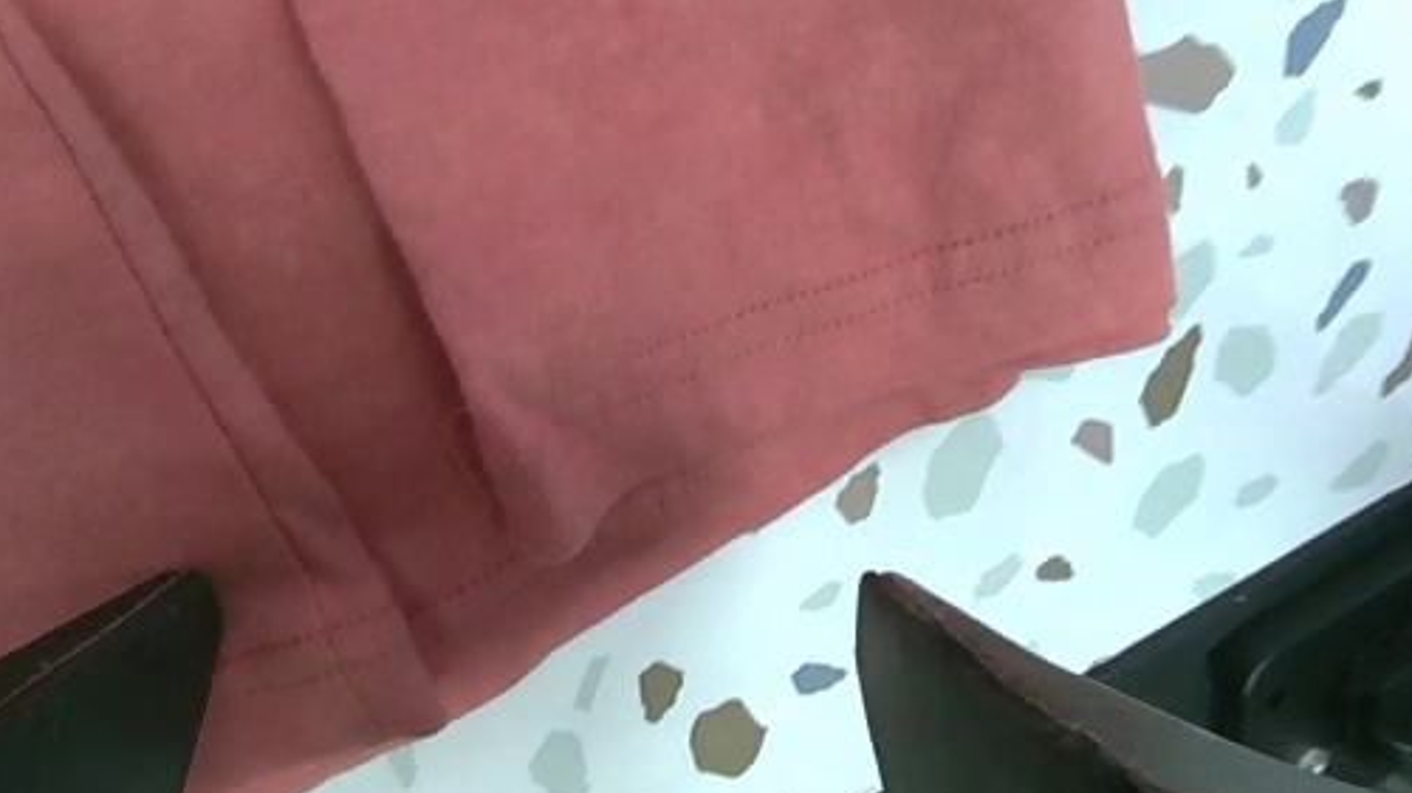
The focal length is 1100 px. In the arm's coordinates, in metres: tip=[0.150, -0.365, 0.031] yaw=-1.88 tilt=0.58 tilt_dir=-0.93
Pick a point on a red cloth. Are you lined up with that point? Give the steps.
Red cloth: pixel (382, 179)
Where the gripper would land: (502, 551)
Error right in the image ~ -0.014 m
Error up in the image ~ 0.054 m
Image right, in the arm's axes = (cos(yaw), sin(yaw)) = (cos(-1.88), sin(-1.88)) = (-0.304, -0.953)
Image up, in the arm's axes = (-sin(yaw), cos(yaw)) = (0.953, -0.304)
Move = error right * image right + error up * image up = -0.014 * (-0.304, -0.953) + 0.054 * (0.953, -0.304) = (0.056, -0.003) m
Target = tip + move = (0.150, -0.365) + (0.056, -0.003) = (0.206, -0.368) m
Length of the move = sqrt(0.056**2 + (-0.003)**2) = 0.056 m
Lined up (within 0.02 m)? 0.056 >= 0.02, so no
